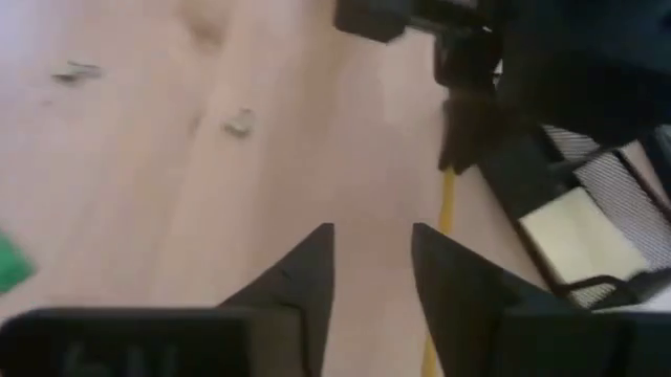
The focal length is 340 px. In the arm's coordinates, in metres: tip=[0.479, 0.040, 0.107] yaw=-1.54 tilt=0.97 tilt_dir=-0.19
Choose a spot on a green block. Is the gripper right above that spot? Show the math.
Green block: at (17, 270)
Where the gripper would land: (295, 316)
Offset right in the picture ~ -0.141 m
Offset up in the picture ~ 0.011 m
Picture right, in the arm's axes = (cos(yaw), sin(yaw)) = (cos(-1.54), sin(-1.54)) = (0.031, -1.000)
Picture up, in the arm's axes = (-sin(yaw), cos(yaw)) = (1.000, 0.031)
Move = offset right * picture right + offset up * picture up = -0.141 * (0.031, -1.000) + 0.011 * (1.000, 0.031) = (0.007, 0.141) m
New position = tip + move = (0.479, 0.040) + (0.007, 0.141) = (0.486, 0.181) m
Distance to move = sqrt(0.007**2 + 0.141**2) = 0.141 m
Lined up (within 0.02 m)? 0.141 >= 0.02, so no
